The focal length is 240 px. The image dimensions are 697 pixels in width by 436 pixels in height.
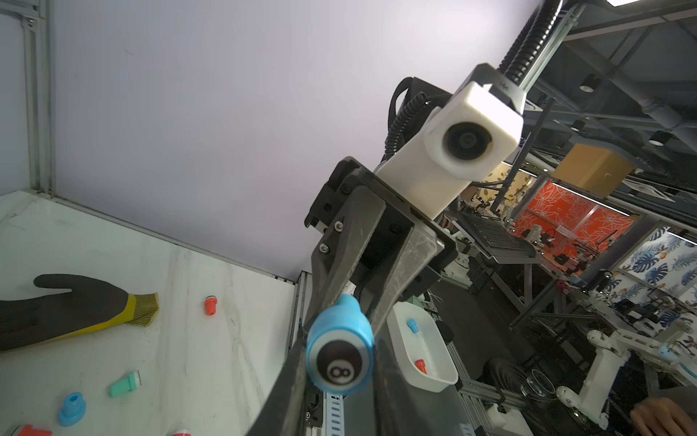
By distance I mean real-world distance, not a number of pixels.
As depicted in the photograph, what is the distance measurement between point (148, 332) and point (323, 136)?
21.55 inches

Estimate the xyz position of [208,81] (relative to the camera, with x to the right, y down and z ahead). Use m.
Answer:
(-0.318, -0.295, 0.577)

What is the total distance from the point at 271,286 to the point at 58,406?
0.419 m

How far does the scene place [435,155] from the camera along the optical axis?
0.411ft

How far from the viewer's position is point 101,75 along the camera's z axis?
56.1 centimetres

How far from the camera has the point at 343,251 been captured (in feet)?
0.423

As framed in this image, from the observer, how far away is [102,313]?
0.446 meters

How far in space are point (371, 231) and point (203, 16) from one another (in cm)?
64.4

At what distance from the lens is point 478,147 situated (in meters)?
0.115

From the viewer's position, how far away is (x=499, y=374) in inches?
41.14

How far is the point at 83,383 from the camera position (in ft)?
1.233

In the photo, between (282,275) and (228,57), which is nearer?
(228,57)

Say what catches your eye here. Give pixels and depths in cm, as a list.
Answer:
- black glove (75, 302): 43.9 cm

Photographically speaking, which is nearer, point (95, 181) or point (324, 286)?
point (324, 286)

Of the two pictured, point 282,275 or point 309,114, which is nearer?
point 309,114

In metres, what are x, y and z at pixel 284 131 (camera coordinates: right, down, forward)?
(-0.152, -0.202, 0.634)

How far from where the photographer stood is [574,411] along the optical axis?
69.1cm

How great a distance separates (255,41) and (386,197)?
22.56 inches
